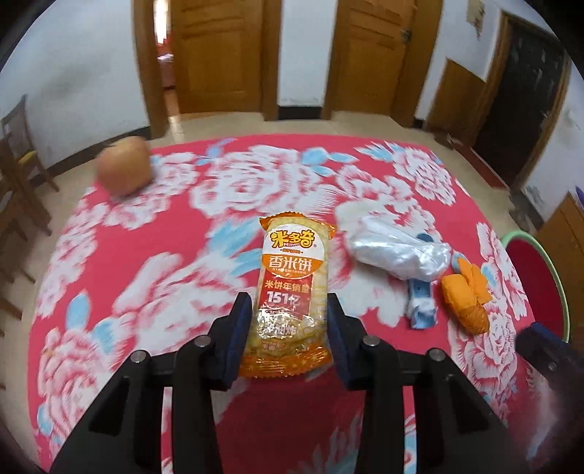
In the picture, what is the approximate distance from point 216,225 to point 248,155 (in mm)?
114

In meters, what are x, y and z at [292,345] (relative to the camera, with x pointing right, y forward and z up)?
(0.001, 0.100, -0.050)

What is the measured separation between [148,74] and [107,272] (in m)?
1.610

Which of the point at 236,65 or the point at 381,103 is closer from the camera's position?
the point at 236,65

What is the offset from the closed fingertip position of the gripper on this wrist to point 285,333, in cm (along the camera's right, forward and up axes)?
(-0.2, -3.0, -0.9)

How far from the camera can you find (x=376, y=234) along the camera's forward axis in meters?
0.149

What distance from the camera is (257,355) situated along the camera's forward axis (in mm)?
99

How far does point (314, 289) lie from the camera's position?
11.2 cm

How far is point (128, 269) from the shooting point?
0.495ft

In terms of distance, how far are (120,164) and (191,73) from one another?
1881 millimetres

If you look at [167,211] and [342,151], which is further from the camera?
[342,151]

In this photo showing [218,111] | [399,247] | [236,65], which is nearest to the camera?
[399,247]

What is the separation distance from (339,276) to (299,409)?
9.7cm

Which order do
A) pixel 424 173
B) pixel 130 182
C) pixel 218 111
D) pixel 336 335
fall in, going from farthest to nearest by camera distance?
pixel 218 111, pixel 424 173, pixel 130 182, pixel 336 335

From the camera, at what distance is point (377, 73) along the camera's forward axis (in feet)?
4.975

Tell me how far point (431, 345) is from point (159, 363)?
16.8cm

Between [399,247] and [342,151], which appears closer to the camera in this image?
[399,247]

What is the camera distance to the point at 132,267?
0.501 feet

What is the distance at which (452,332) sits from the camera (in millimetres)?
132

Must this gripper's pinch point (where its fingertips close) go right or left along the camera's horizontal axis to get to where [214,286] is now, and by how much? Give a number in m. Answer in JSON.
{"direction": "left", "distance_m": 0.053}

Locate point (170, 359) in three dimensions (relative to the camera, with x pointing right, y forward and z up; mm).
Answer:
(-45, 68, -45)

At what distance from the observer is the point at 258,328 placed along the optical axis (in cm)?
10.1

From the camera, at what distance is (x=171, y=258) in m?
0.162

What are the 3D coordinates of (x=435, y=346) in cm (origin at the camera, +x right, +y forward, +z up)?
(10.7, 12.6, -7.8)

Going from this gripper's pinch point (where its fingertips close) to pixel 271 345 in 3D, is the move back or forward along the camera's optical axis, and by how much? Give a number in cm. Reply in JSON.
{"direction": "back", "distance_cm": 3.2}

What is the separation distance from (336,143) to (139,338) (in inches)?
12.28

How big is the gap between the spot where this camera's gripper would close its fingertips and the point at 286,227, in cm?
4.3
